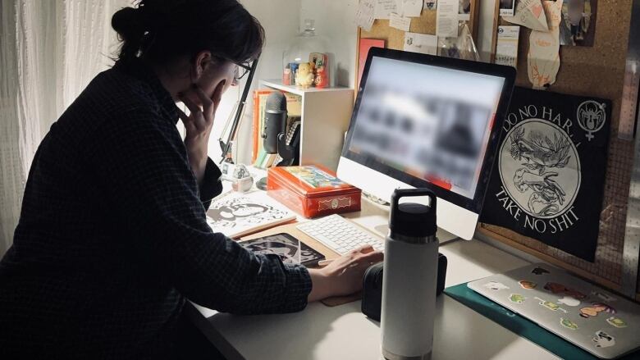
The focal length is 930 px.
- more remote of the white keyboard @ (340, 234) and the desk lamp @ (235, 120): The desk lamp.
- the red tin box @ (312, 190) measured length: 0.8 ft.
